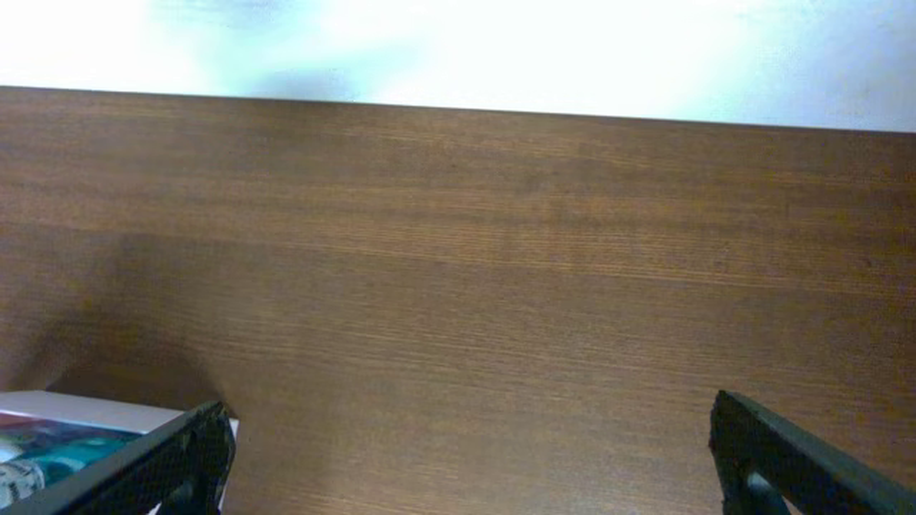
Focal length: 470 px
Question: Q: lateral offset of the box at (x=65, y=421) from the end effector's fingertips.
A. 268 mm right
B. 268 mm left
Answer: B. 268 mm left

Question: After a 100 mm push forward along its pointing axis, is the end effector still shy of the box at (x=65, y=421)?
A. Yes
B. No
Answer: A. Yes

